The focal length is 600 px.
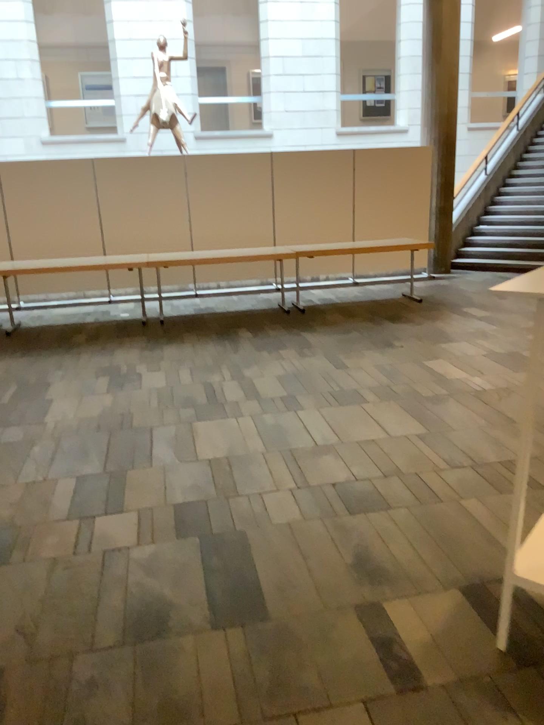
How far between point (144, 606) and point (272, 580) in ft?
1.61

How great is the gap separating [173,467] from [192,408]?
3.07 ft

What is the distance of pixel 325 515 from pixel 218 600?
727 millimetres

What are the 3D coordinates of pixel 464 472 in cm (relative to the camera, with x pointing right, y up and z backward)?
(100, -59, -314)

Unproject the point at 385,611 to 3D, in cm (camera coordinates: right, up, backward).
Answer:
(40, -90, -214)

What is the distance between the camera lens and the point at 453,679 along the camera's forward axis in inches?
72.6

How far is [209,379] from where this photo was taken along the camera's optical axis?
15.9 feet

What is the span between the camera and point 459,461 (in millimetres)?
3266

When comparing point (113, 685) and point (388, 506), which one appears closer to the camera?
point (113, 685)

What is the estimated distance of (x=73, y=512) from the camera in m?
2.90

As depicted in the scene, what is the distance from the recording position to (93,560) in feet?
8.28

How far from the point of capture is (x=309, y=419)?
3.96 metres

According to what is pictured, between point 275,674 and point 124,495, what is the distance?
1413mm

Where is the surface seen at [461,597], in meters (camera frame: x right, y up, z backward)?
(0.69, -0.87, -2.21)

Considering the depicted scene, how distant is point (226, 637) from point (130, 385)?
296 cm

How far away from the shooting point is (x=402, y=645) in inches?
78.1

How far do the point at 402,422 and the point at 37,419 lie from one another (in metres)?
2.46

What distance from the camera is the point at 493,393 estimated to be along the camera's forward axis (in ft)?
14.0

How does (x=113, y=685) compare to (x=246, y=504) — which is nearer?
(x=113, y=685)

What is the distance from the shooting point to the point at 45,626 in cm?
215
